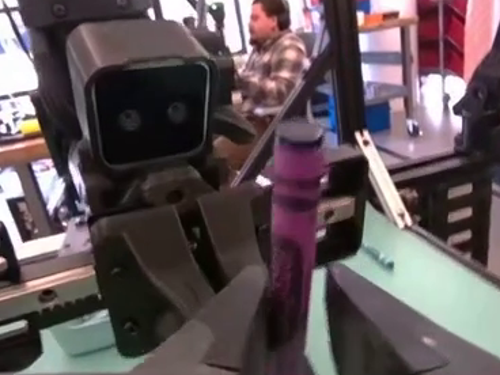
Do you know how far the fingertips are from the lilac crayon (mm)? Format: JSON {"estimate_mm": 38}
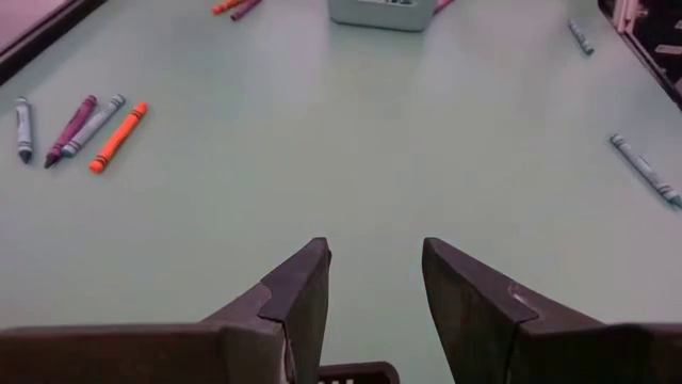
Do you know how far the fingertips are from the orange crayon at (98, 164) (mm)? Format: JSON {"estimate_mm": 266}
